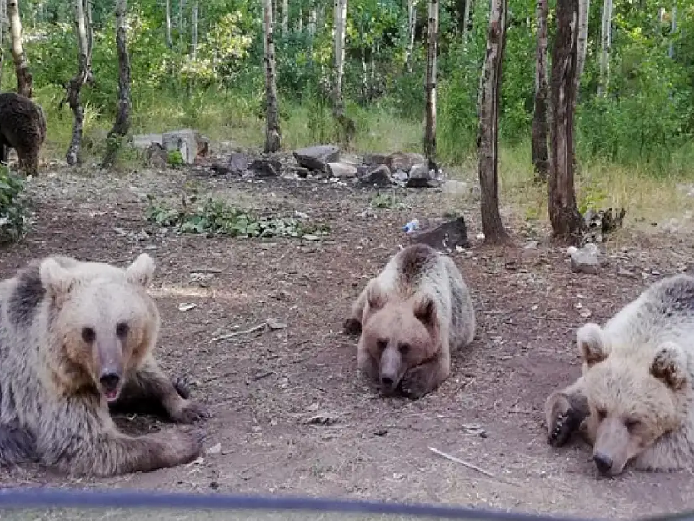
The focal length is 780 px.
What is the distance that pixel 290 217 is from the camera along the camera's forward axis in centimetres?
911

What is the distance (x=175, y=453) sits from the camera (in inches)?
156

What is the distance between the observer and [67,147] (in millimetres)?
13461

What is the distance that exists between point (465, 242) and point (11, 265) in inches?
169

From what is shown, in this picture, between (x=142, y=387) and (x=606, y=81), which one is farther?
(x=606, y=81)

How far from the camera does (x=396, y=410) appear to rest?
4.67 meters

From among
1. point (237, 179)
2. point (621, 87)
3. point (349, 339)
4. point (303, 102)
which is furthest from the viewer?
point (303, 102)

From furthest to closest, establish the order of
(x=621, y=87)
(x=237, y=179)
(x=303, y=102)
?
(x=303, y=102) → (x=621, y=87) → (x=237, y=179)

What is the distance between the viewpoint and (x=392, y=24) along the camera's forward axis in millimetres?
21845

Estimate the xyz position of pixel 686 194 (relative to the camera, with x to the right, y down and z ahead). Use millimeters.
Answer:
(4182, -810, 9506)

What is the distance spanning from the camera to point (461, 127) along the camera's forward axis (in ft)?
46.2

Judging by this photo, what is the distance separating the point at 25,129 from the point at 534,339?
26.4 ft

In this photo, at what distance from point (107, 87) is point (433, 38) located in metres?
6.85

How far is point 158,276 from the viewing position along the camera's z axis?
711 cm

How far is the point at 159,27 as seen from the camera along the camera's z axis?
24051 millimetres

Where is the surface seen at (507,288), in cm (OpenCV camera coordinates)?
(138, 24, 666)

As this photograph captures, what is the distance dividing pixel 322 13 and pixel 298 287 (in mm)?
21889

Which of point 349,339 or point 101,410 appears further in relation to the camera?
point 349,339

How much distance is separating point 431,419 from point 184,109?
1413 cm

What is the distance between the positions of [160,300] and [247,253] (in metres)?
1.39

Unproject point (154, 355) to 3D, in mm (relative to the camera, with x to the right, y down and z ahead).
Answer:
(-1332, 658, 5471)

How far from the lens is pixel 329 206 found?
10.1m

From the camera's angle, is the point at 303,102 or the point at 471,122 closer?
the point at 471,122
